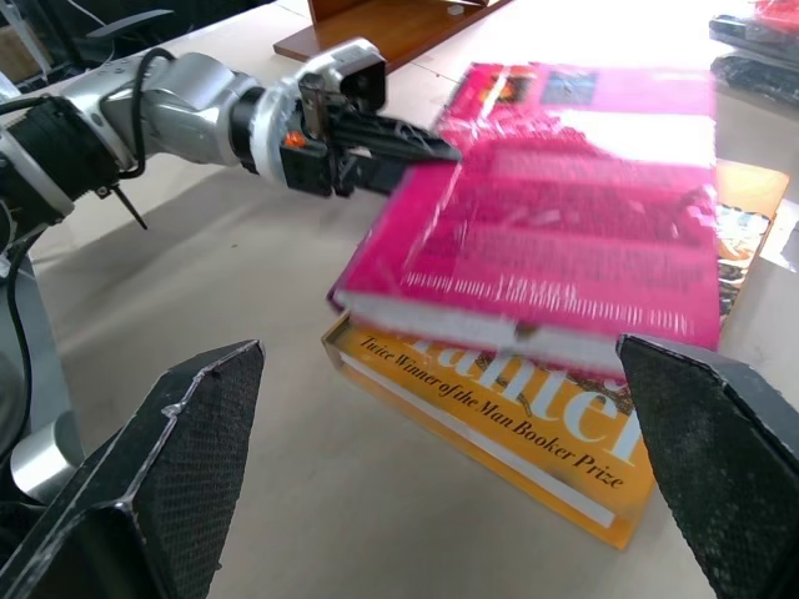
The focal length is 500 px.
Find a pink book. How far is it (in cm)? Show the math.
Pixel: (564, 240)
Opposite edges: (383, 213), (715, 226)
Apparent size = sqrt((715 - 383)^2 + (226 - 213)^2) = 332 px
Real size: about 14.9 cm
Distance from the camera = focal length * real size / apparent size = 500 * 14.9 / 332 = 22.4 cm
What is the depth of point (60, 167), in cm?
29.5
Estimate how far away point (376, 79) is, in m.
0.309
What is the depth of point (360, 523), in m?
0.203
